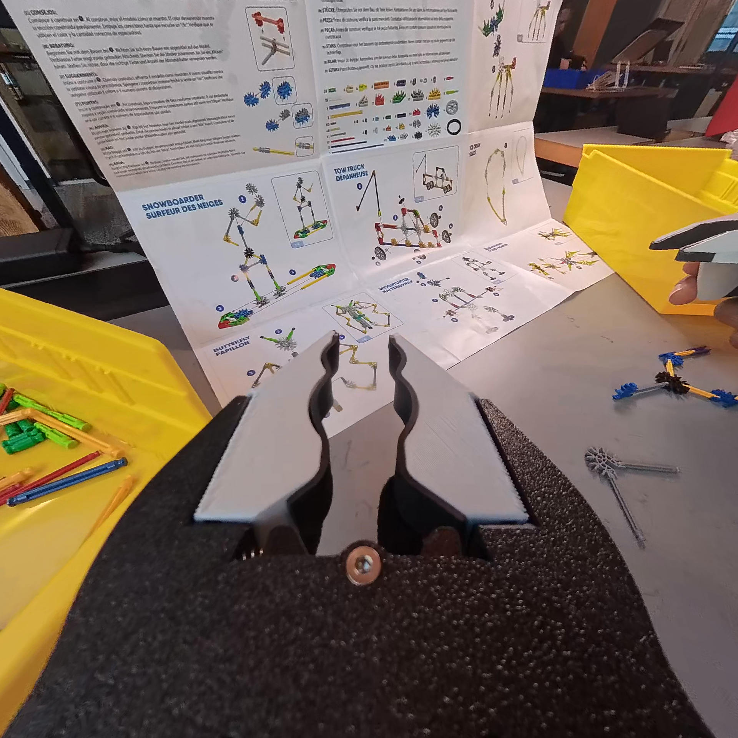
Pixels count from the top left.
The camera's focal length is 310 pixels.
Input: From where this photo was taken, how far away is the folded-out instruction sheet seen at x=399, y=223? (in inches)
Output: Around 15.3 inches.
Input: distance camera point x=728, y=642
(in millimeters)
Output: Around 146 millimeters.
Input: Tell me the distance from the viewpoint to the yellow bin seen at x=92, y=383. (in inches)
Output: Around 6.6 inches.
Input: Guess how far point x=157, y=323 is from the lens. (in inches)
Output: Around 11.8 inches.
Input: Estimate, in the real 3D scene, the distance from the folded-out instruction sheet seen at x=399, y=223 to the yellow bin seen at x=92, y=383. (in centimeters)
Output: Around 34.7 centimeters.
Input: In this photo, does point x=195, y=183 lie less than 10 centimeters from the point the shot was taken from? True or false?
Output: False.
